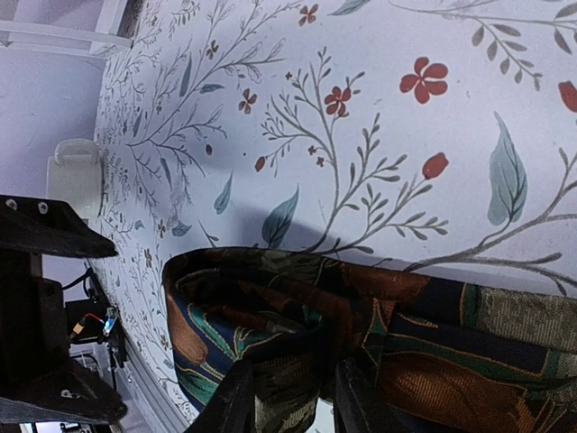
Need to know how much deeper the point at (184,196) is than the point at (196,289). 3.3 in
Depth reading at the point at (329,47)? 4.5 in
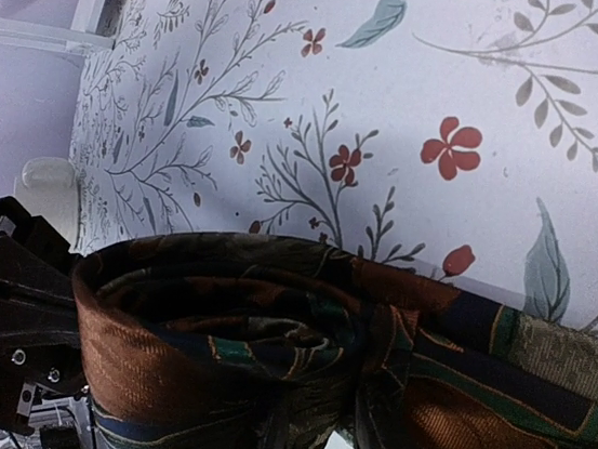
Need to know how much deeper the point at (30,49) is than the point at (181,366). 14.2 in
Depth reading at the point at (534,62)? 2.8 in
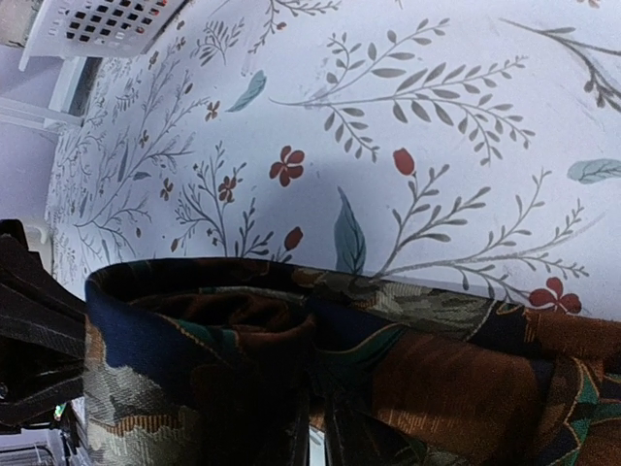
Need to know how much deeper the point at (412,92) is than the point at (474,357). 1.1 in
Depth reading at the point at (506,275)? 3.1 in
